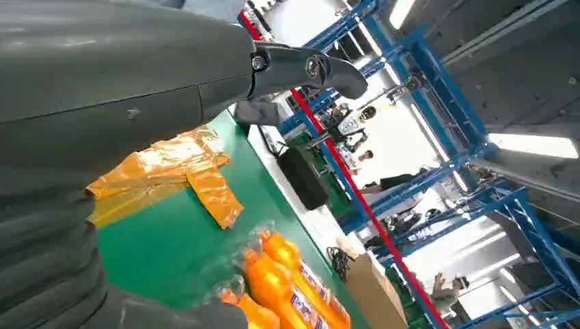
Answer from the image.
in the picture how much farther away pixel (x=302, y=196) is than pixel (x=269, y=284)
=> approximately 63.3 centimeters
How far back from the lens is pixel (x=256, y=249)?
=> approximately 50.3 centimeters
Give me the direct distance from pixel (x=256, y=249) to pixel (x=269, y=284).
=> approximately 6.1 centimeters
Estimate, in the real 3D scene, the distance from pixel (x=295, y=176) to pixel (x=302, y=196).
=> approximately 8.0 centimeters
Need depth of pixel (x=295, y=176) from the camera.
=> approximately 111.3 centimeters
